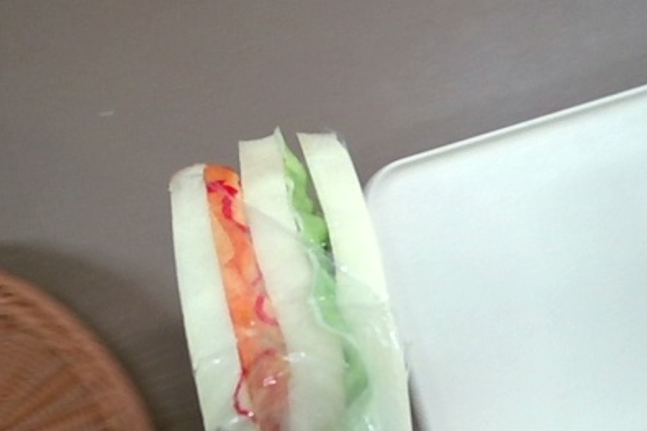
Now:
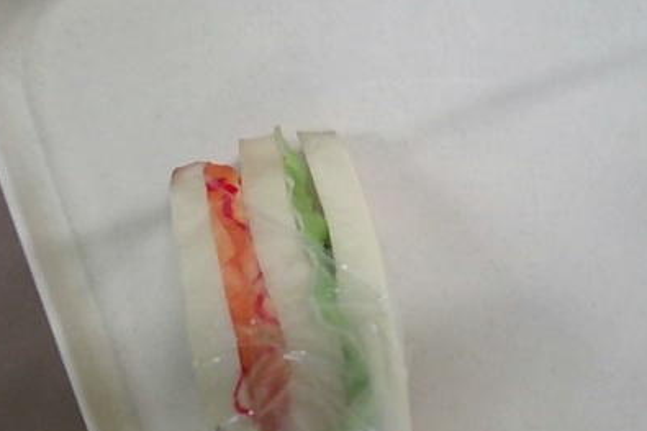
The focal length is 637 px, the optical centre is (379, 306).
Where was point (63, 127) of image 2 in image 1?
[396, 231]
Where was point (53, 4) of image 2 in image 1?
[395, 176]
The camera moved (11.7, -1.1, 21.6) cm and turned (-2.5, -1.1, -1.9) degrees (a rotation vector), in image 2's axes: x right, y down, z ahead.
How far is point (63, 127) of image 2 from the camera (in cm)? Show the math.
Match in image 1: (396, 231)
Lens distortion: small
Corrected for the turn = (396, 231) rotated by (2.5, 1.1, 1.9) degrees = (411, 203)
Disparity in x = 411 - 63 = 348 px
Pixels from centre = 411 - 379 = 32 px
Depth = (focal length × move right - pixels from centre × move ahead) / disparity = (637 × 11.7 - 32 × 21.6) / 348 = (7452.9 - 691.2) / 348 = 6761.7 / 348 = 19.4 cm
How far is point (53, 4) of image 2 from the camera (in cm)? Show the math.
Match in image 1: (395, 176)
Lens distortion: small
Corrected for the turn = (395, 176) rotated by (2.5, 1.1, 1.9) degrees = (412, 147)
Disparity in x = 412 - 53 = 359 px
Pixels from centre = 412 - 379 = 33 px
Depth = (focal length × move right - pixels from centre × move ahead) / disparity = (637 × 11.7 - 33 × 21.6) / 359 = (7452.9 - 712.8) / 359 = 6740.1 / 359 = 18.8 cm
